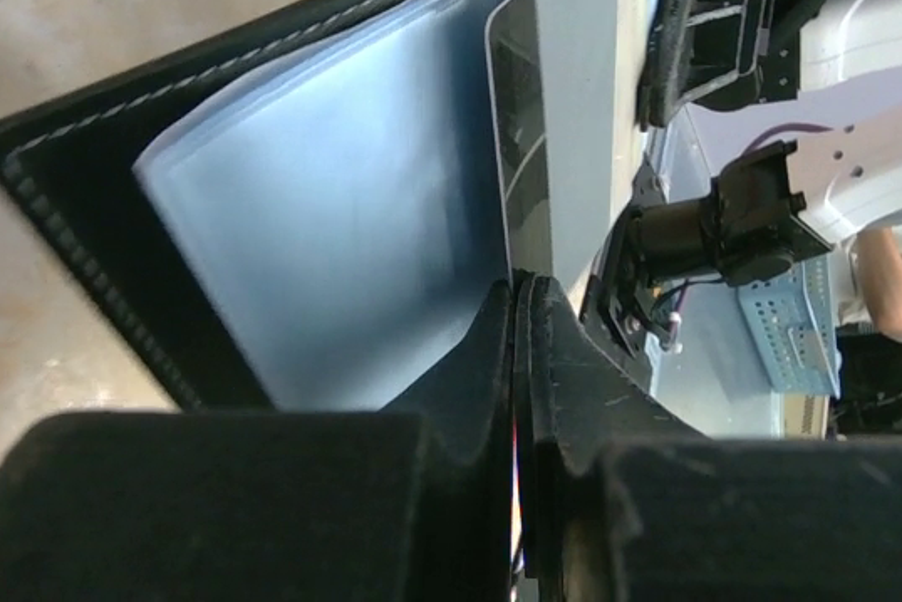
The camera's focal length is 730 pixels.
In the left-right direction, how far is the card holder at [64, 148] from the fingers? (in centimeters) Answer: Left by 5.7 cm.
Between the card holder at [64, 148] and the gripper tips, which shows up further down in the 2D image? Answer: The gripper tips.
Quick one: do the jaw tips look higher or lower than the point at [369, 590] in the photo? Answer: Higher.
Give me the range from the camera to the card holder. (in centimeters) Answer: 8.9 cm.
